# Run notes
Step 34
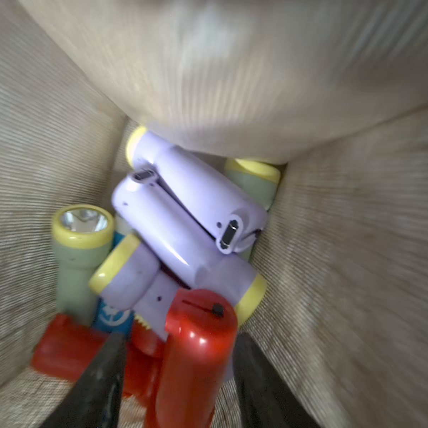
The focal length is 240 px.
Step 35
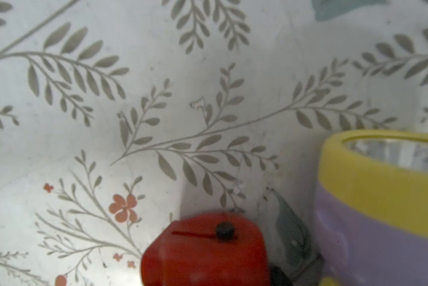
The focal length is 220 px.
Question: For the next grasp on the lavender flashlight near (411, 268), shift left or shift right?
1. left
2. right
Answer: 2

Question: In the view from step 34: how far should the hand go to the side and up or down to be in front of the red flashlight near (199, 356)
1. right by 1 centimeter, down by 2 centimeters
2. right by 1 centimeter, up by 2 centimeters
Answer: 1

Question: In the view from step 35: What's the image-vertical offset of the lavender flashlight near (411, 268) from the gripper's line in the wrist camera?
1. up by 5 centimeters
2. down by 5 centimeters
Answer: 1

